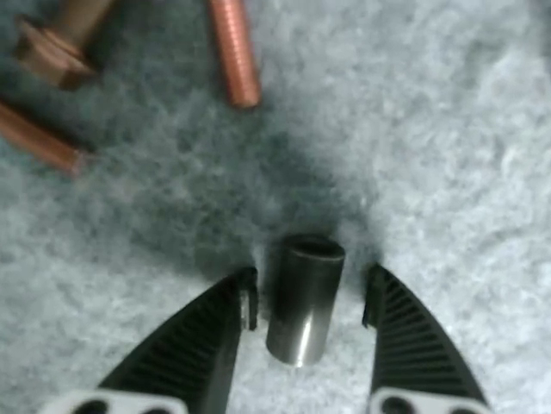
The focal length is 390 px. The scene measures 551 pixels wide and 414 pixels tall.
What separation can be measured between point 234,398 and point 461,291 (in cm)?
8.1

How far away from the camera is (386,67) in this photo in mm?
102

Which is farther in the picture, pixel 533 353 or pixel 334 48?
pixel 533 353

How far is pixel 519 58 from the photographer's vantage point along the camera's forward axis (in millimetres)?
101

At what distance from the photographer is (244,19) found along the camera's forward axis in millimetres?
94

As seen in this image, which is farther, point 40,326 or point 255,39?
point 40,326

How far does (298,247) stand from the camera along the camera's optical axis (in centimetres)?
10.8

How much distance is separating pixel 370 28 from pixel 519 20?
3.8 cm

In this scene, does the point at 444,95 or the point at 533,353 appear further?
the point at 533,353

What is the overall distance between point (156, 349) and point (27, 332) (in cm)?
6.5

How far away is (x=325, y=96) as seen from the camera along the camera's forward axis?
104mm

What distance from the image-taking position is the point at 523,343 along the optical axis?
0.12 meters

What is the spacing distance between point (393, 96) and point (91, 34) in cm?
7.6

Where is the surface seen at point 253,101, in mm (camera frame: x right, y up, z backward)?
(-8, 27, -101)

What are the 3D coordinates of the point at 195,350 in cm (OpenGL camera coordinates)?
(-2.1, -3.3, -8.9)

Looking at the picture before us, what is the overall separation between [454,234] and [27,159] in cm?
12.4

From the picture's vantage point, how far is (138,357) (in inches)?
3.33

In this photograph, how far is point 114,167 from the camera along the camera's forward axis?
0.11m

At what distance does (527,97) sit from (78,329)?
14.8 centimetres

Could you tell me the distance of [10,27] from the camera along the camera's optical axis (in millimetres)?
100

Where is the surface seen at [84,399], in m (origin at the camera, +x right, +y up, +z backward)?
(-0.036, -0.034, -0.069)
